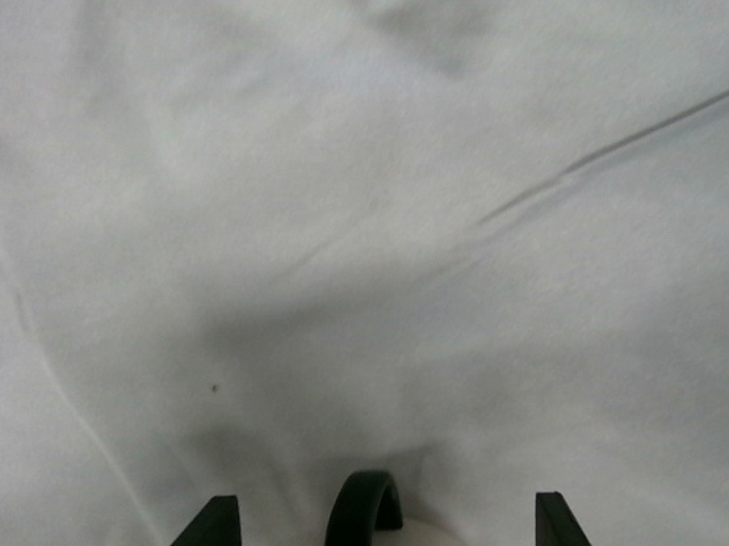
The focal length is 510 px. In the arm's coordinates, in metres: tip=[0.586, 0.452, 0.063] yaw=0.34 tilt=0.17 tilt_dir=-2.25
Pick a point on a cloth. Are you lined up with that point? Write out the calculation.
Cloth: at (497, 252)
Where the gripper would land: (416, 425)
Error right in the image ≈ 0.034 m
Error up in the image ≈ 0.075 m
Image right, in the arm's axes = (cos(yaw), sin(yaw)) = (cos(0.34), sin(0.34)) = (0.943, 0.333)
Image up, in the arm's axes = (-sin(yaw), cos(yaw)) = (-0.333, 0.943)
Move = error right × image right + error up × image up = 0.034 × (0.943, 0.333) + 0.075 × (-0.333, 0.943) = (0.007, 0.082) m
New position = tip + move = (0.586, 0.452) + (0.007, 0.082) = (0.593, 0.534) m
Distance to move = √(0.007² + 0.082²) = 0.082 m
Lined up (within 0.02 m)? 0.082 ≥ 0.02, so no
